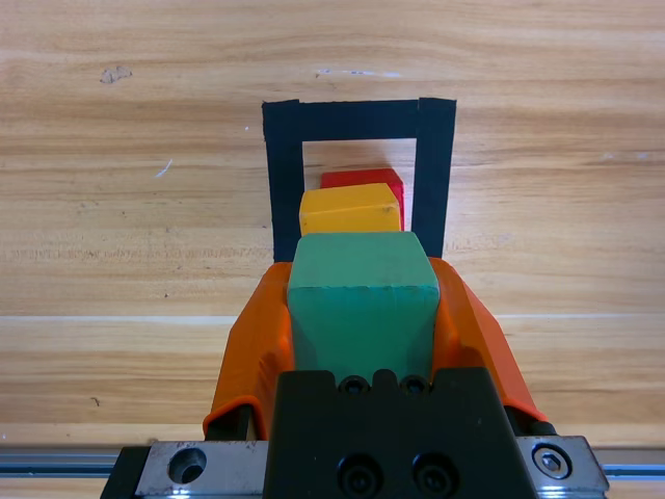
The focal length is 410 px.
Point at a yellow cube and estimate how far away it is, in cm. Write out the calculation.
Location: (354, 208)
Edge pixels: (300, 210), (398, 206)
Size in the image = √((398 − 300)² + (210 − 206)²) = 98 px
Actual size ≈ 3.9 cm
Depth = focal length × actual size / size in the image = 410 × 3.9 / 98 = 16.3 cm
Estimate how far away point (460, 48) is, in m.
0.205
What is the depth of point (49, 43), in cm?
20.8
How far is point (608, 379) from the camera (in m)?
0.279
